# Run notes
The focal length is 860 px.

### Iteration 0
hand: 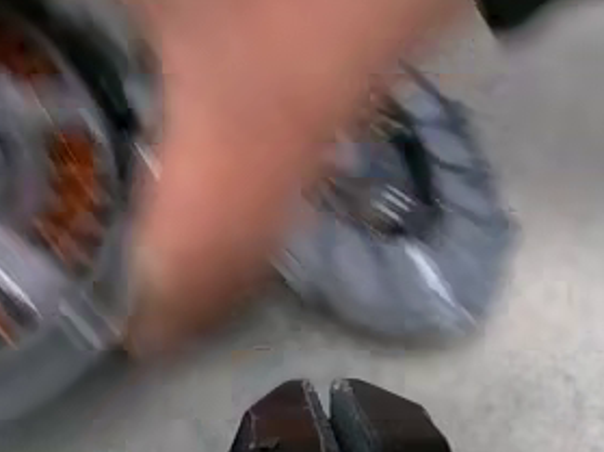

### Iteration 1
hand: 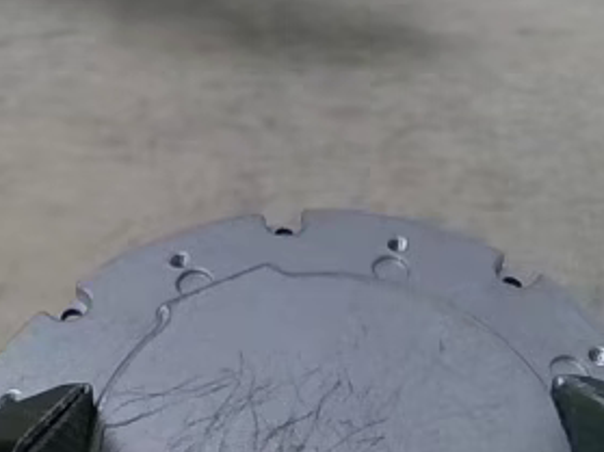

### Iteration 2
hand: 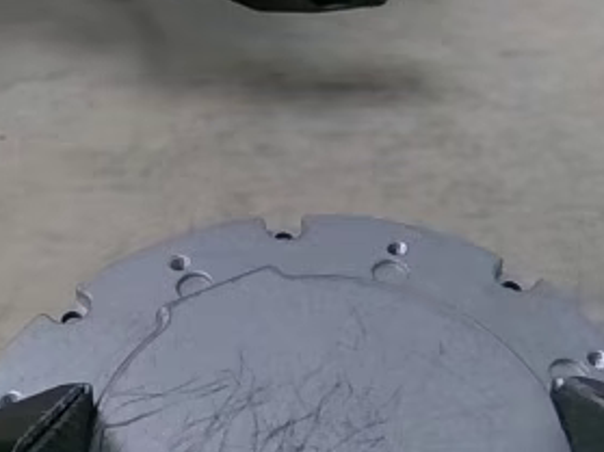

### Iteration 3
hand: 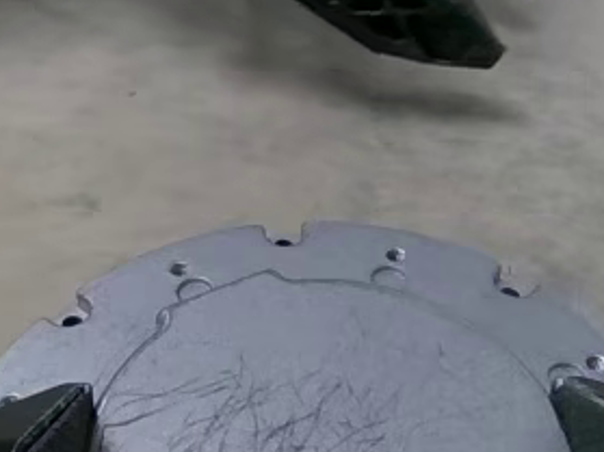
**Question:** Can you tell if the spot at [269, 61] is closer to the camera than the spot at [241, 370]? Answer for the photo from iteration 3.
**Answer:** No.

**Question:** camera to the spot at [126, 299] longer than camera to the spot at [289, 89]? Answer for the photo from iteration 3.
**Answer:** No.

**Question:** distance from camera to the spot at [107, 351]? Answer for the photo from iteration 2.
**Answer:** About 11.0 centimeters from the camera.

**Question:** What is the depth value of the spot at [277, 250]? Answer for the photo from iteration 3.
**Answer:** 12.5 centimeters or so.

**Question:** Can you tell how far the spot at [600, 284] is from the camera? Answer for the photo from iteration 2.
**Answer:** 17.1 centimeters from the camera.

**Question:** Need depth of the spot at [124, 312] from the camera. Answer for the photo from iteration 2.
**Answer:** Maybe 11.6 centimeters.

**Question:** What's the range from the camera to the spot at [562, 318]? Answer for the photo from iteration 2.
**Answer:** I'd say 12.1 centimeters.

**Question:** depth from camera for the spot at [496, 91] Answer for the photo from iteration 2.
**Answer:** Roughly 22.4 centimeters from the viewpoint.

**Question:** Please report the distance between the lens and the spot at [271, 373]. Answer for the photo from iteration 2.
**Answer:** 10.7 centimeters or so.

